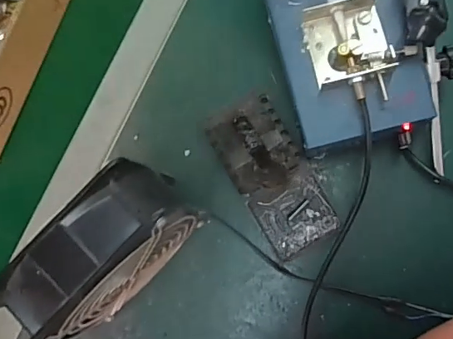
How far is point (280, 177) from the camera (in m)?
0.391
